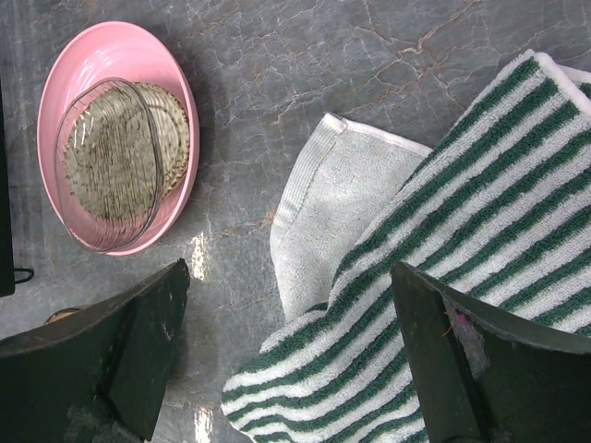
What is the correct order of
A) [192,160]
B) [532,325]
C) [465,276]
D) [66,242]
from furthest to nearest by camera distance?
[66,242] → [192,160] → [465,276] → [532,325]

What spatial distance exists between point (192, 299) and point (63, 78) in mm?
243

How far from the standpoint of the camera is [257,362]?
0.735ft

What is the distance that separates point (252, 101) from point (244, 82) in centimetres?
1.7

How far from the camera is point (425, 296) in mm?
113

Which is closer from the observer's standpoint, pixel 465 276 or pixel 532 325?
pixel 532 325

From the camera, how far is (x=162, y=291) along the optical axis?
0.121 metres

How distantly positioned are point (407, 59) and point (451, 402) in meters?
0.204

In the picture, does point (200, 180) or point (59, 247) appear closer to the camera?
point (200, 180)

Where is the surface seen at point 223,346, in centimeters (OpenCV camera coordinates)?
(-6.1, 10.8, 31.3)

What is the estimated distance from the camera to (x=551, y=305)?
193 millimetres

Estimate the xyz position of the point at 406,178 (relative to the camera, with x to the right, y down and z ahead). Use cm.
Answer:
(7.2, -2.8, 22.9)

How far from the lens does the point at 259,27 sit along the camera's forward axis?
27.1cm

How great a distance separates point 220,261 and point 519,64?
0.806ft

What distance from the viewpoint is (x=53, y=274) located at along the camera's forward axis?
41.1 cm

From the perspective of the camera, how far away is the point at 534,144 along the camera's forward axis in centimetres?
19.1

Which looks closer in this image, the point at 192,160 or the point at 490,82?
the point at 490,82

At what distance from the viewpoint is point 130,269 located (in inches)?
13.96

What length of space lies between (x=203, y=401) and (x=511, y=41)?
14.23 inches

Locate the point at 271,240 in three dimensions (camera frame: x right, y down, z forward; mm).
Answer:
(-17, 13, 270)

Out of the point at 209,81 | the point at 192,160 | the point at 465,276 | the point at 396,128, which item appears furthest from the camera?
the point at 209,81

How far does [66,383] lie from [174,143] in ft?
0.851

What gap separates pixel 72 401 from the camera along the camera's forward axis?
7.2 centimetres
